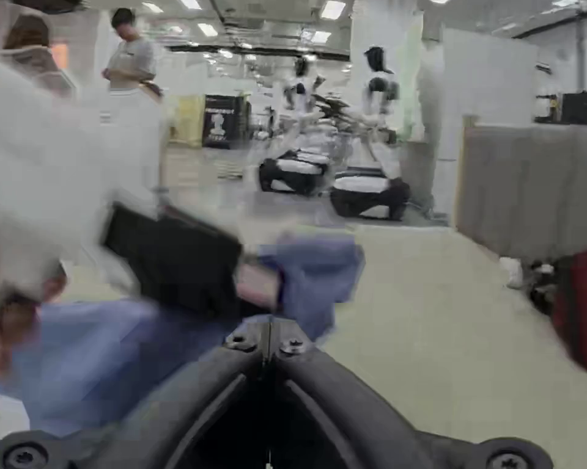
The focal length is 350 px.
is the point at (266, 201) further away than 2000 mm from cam yes
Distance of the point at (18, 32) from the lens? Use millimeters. 897
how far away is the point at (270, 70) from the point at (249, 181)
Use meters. 3.74
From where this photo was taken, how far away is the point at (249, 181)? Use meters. 4.46
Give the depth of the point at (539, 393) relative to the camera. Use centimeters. 35
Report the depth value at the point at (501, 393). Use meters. 0.36
